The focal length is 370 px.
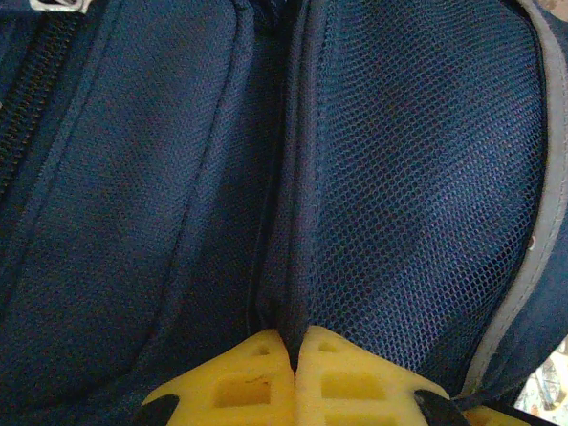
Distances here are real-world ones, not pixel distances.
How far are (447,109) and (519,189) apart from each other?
3.6 cm

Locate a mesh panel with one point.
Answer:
[410,195]

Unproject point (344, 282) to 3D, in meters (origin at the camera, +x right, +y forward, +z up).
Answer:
(0.015, 0.095, -0.018)

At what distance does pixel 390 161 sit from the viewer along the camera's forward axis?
103mm

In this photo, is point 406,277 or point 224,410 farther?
point 406,277

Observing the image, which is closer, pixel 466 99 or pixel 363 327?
pixel 363 327

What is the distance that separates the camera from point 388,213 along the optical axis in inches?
3.93

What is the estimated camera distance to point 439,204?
0.106 m

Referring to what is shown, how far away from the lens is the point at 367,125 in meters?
0.104

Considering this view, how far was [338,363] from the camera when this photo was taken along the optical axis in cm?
7.3

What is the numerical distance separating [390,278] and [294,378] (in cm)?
4.1

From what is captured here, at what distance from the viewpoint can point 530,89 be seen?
11.9 centimetres

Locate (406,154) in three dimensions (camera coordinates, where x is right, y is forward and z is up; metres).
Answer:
(0.035, 0.105, 0.017)

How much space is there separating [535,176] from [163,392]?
12.4 centimetres

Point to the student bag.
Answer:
(123, 224)

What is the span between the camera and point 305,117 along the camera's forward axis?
9.5cm

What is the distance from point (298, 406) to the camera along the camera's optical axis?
60 mm

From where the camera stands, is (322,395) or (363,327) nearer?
(322,395)
